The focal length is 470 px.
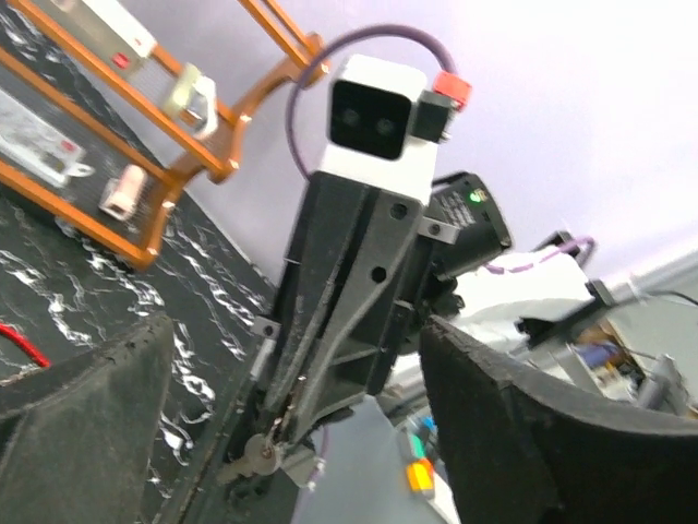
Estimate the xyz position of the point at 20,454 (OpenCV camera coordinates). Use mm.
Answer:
(-49, 29, 64)

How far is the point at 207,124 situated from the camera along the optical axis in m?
0.493

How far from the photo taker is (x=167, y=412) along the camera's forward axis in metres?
0.471

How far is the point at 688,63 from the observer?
63.5 cm

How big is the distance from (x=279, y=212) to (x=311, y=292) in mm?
593

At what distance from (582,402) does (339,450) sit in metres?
0.663

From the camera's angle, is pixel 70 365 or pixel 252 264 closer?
pixel 70 365

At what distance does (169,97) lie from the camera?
1.524 ft

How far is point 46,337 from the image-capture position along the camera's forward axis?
0.400 metres

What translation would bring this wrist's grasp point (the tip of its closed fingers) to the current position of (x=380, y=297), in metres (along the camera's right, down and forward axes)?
(0.032, -0.002, 0.084)

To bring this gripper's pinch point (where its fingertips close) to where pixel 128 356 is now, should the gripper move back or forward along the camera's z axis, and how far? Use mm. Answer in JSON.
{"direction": "back", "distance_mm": 41}

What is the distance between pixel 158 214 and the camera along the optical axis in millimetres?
565

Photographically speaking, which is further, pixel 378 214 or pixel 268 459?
pixel 378 214

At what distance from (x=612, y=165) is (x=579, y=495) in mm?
737

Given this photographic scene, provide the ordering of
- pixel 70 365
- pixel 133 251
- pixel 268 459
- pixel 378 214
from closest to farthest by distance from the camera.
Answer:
pixel 70 365
pixel 268 459
pixel 378 214
pixel 133 251

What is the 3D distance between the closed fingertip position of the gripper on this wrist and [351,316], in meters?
0.055

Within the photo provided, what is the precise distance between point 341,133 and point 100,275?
0.373 metres

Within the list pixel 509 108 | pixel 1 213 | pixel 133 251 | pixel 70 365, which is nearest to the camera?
pixel 70 365

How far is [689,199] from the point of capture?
2.363 ft

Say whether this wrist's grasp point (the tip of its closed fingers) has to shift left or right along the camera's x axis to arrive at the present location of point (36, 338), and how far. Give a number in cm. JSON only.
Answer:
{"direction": "left", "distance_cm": 26.1}

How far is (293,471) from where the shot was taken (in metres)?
0.583

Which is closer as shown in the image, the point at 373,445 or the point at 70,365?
the point at 70,365

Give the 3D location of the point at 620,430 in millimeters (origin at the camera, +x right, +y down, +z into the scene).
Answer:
(34, 21, 62)

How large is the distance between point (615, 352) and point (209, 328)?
3322mm

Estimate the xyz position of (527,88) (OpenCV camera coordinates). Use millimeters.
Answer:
(237, -232, 659)

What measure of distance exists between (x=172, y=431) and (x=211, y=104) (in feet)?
1.164

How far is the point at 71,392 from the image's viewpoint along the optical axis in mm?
80
